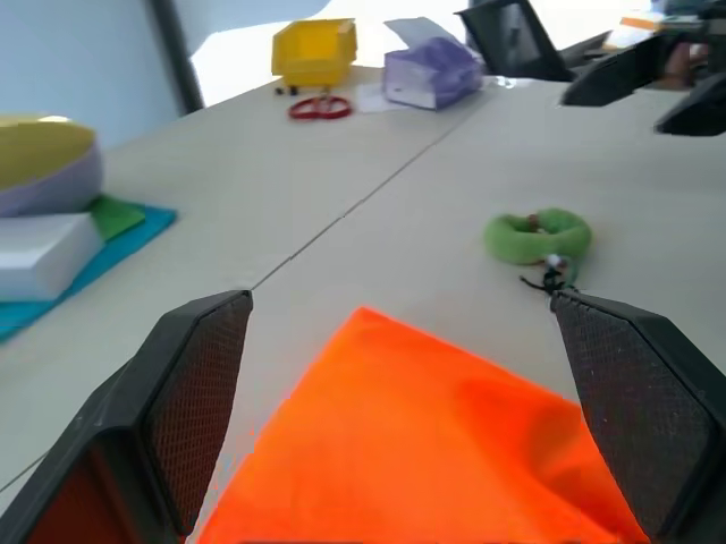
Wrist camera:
[request] Could you estimate how far the spot at (470,107) is from the camera (cm)? Answer in JSON.
[reply] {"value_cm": 58.5}
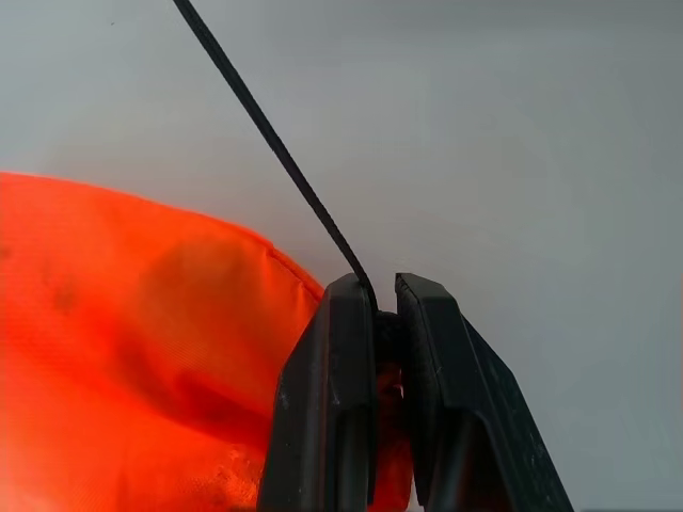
[request] Could you estimate how far the spot at (393,467) is from the camera (cm)? Answer in JSON.
[reply] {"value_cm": 7.4}
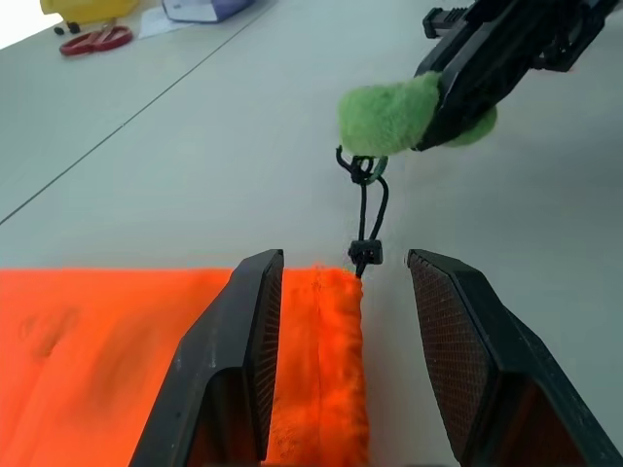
[request] Could you estimate how far the spot at (337,366) is from the camera (cm)? Answer in JSON.
[reply] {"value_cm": 11.1}
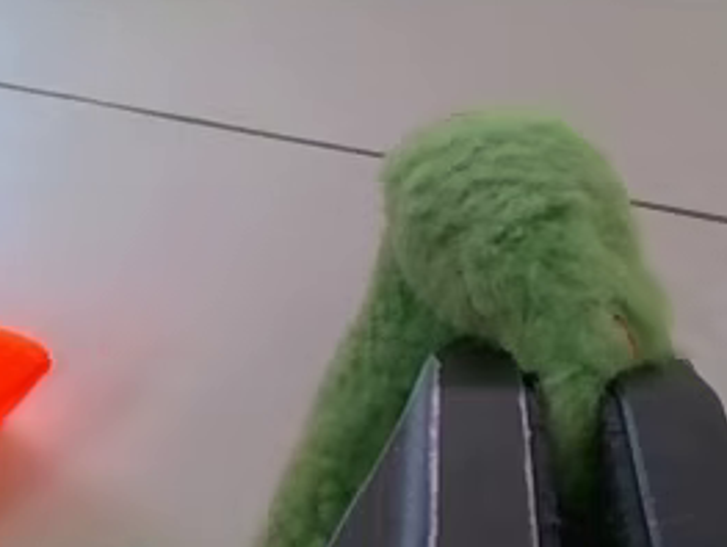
[request] Could you estimate how far the fuzzy green charm seen at (493,250) is from the camera (cm)? Answer in JSON.
[reply] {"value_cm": 8.2}
